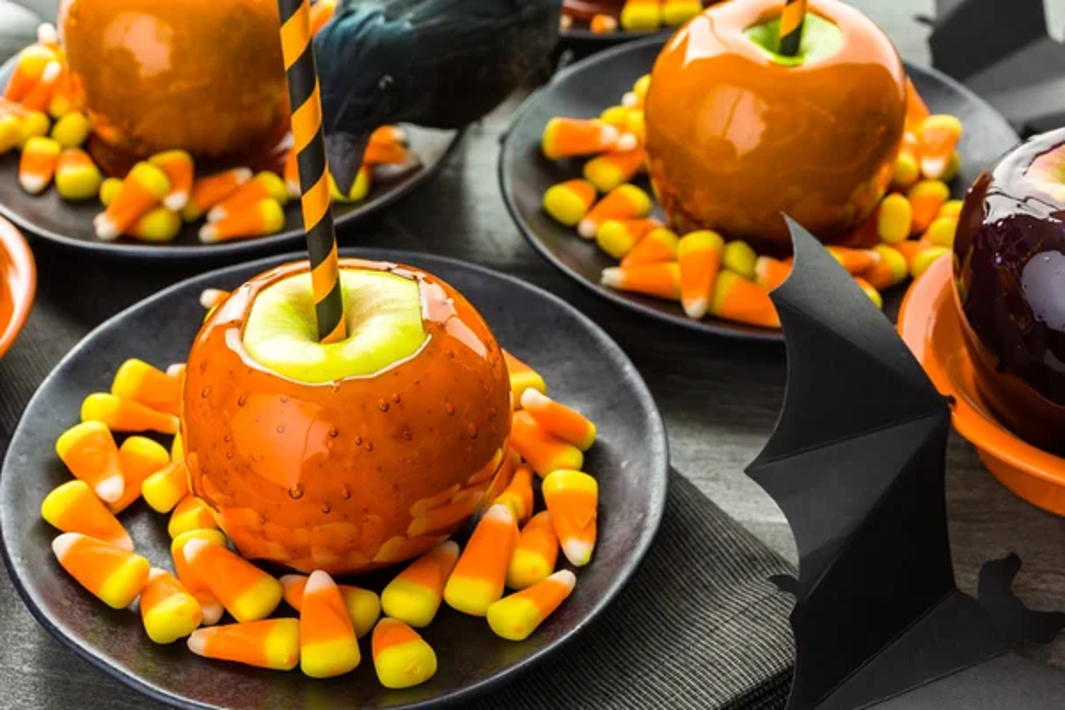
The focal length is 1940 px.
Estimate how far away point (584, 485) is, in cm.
46.5
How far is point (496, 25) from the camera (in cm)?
57.2
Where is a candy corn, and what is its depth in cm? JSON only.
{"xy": [251, 643], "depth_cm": 42.5}
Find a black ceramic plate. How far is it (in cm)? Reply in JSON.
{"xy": [602, 94], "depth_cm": 63.5}
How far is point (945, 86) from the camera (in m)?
0.627
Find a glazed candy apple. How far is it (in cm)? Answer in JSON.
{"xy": [347, 419], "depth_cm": 42.0}
